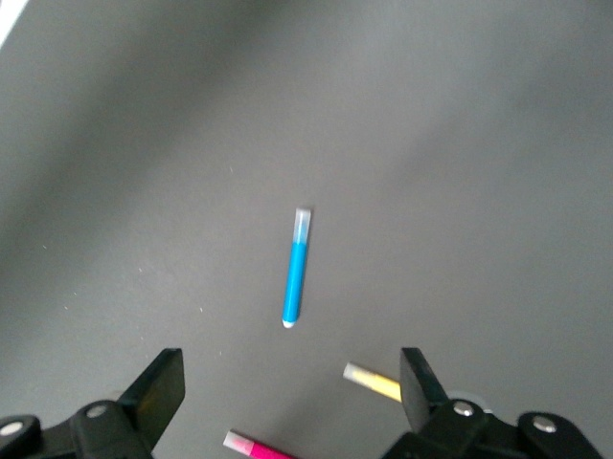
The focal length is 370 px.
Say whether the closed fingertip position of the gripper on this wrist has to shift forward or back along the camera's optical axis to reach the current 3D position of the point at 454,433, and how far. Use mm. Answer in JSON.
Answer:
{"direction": "back", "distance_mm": 70}

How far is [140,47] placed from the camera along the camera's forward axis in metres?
0.37

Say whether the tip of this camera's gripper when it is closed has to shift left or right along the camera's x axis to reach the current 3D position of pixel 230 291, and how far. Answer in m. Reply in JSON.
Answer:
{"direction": "left", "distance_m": 0.079}

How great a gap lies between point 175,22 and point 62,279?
0.31 metres

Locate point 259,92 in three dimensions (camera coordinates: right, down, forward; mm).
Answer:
(-51, -141, 376)

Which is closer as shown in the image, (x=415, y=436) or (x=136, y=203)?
(x=415, y=436)

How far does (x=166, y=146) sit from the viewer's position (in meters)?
0.39

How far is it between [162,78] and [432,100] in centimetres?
27.6

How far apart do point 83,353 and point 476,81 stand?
0.54m

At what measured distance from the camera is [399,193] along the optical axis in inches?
15.35

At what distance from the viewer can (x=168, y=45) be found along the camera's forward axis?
1.219 ft

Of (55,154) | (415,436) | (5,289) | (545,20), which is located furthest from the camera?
(5,289)

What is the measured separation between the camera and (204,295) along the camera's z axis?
0.42m

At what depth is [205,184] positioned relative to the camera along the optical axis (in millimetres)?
398

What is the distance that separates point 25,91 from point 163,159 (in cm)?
16.1

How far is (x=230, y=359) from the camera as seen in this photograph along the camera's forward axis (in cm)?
43.8

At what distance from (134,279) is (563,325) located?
19.21 inches

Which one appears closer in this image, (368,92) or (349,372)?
(368,92)

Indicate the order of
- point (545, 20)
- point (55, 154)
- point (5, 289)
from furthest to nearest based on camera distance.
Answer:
point (5, 289) → point (55, 154) → point (545, 20)

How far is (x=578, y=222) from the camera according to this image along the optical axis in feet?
1.27

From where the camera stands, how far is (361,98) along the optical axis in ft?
1.22

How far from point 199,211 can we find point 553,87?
0.38 m

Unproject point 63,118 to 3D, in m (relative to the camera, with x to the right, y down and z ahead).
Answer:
(-0.262, -0.121, 0.392)

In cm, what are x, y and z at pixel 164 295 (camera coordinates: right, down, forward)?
(-16.7, 7.5, 42.6)

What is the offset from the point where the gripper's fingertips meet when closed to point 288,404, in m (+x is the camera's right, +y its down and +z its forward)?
(-0.014, 0.151, 0.282)

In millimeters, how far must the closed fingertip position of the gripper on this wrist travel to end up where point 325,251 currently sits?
248

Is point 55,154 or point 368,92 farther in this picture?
point 55,154
